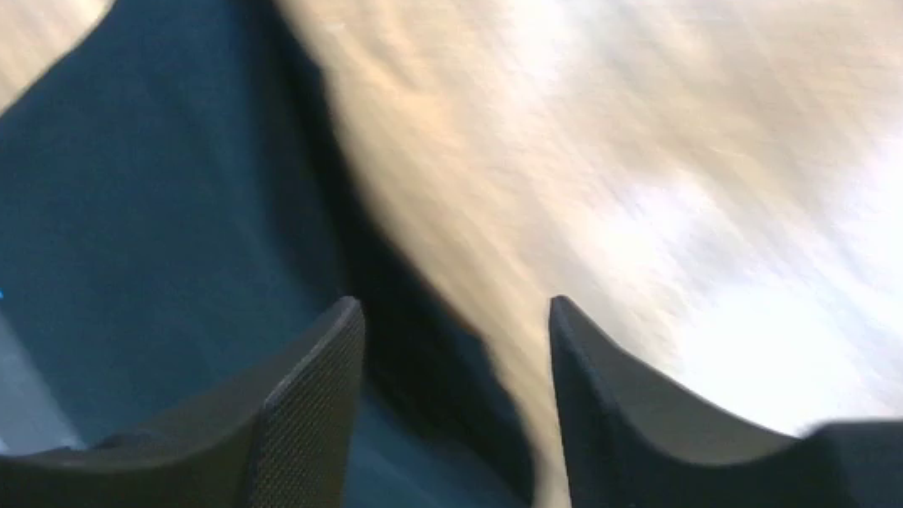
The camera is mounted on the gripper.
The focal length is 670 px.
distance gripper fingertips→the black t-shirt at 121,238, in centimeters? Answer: Around 20.2cm to the black t-shirt at 121,238.
